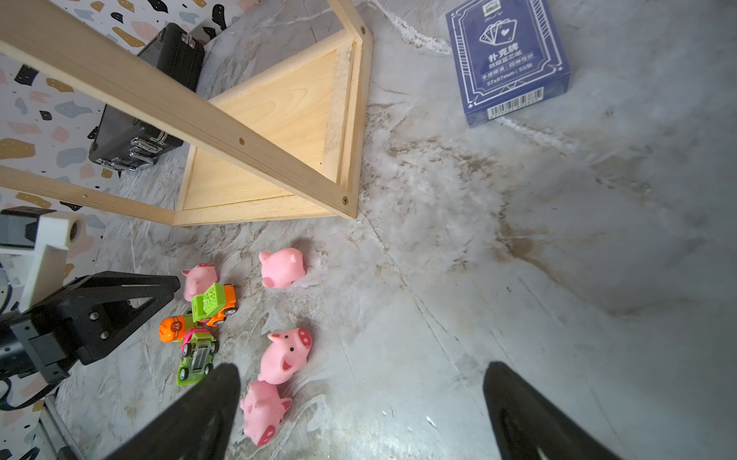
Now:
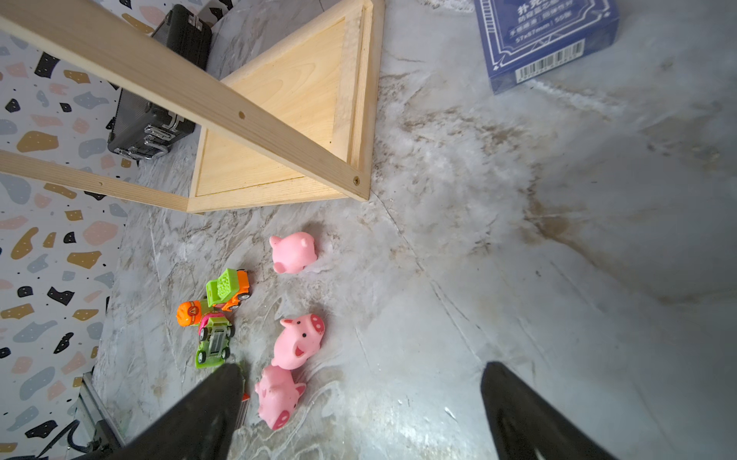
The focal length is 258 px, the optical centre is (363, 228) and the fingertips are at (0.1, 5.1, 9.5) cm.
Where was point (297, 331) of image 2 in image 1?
[285, 345]
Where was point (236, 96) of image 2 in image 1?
[237, 124]
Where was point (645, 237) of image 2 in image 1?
[596, 258]
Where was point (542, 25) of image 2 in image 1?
[509, 73]
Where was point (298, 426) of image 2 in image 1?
[282, 442]
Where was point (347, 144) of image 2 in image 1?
[337, 166]
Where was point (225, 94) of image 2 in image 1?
[226, 122]
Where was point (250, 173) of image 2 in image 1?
[240, 189]
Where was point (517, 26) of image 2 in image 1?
[488, 71]
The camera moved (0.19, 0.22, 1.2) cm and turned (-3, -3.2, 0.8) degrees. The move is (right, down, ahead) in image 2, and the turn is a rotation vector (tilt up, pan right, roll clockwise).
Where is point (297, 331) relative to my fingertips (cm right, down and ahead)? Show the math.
Match in image 1: (285, 345)
Lens distortion: small
With the camera's turn undone = (285, 345) rotated by (3, 3.2, -0.8) degrees = (303, 328)
Parallax in x = 303 - 297 = 6 px, too small to triangulate
Depth ≈ 20.4 cm
Right of the camera ≈ -5.2 cm
Down from the camera ≈ 7.6 cm
Offset = (right, down, depth) - fingertips = (-5.2, 7.6, 20.4) - (0.1, 5.1, 9.5) = (-5.3, 2.5, 10.9) cm
Would the fingertips close on that exact spot? no
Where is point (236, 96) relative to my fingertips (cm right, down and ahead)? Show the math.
Match in image 1: (237, 124)
Lens distortion: small
With the camera's turn undone = (237, 124) rotated by (3, 3.2, -0.8) degrees = (250, 113)
Parallax in y = 113 - 96 = 17 px
Pixels from centre = 113 - 228 = -115 px
Depth = (focal length × move down - pixels from centre × move ahead) / parallax = (258 × 0.22 - (-115) × 1.2) / 17 = (56.76 - (-138)) / 17 = 194.76 / 17 = 11.5 cm
Right of the camera ≈ -5.6 cm
Down from the camera ≈ -5.5 cm
Offset = (right, down, depth) - fingertips = (-5.6, -5.5, 11.5) - (0.1, 5.1, 9.5) = (-5.7, -10.6, 2.0) cm
Would the fingertips close on that exact spot? no
